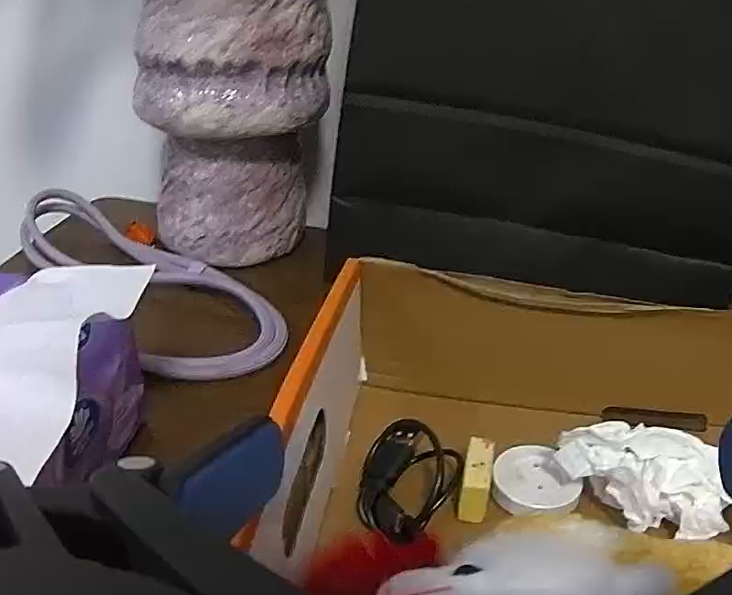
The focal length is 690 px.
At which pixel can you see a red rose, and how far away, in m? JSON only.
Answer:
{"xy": [370, 559], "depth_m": 0.249}

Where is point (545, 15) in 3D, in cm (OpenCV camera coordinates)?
(9.5, -15.6, 34.7)

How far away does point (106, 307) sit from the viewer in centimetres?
25.3

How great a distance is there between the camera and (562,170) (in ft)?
1.248

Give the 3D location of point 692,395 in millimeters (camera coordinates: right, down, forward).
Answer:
(168, 54, 326)

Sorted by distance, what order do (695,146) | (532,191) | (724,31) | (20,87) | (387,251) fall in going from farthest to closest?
(20,87) → (387,251) → (532,191) → (695,146) → (724,31)

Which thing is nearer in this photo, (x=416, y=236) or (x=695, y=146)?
(x=695, y=146)

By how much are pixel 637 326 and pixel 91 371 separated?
0.245m

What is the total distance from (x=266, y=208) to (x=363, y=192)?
0.080m

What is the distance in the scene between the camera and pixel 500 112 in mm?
375

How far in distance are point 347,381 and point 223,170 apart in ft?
0.611

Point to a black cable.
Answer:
(407, 477)

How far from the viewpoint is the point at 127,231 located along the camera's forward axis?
1.604 feet

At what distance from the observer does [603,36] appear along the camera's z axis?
1.125 feet

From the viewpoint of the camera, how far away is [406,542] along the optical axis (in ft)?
0.824

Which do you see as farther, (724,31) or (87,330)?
(724,31)

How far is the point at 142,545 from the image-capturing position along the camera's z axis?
0.080 meters

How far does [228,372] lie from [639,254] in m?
0.247

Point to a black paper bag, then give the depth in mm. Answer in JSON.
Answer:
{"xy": [581, 50], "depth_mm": 350}

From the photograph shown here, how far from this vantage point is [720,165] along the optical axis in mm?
348

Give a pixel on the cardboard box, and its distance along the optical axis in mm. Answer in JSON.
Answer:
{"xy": [315, 353], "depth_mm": 254}
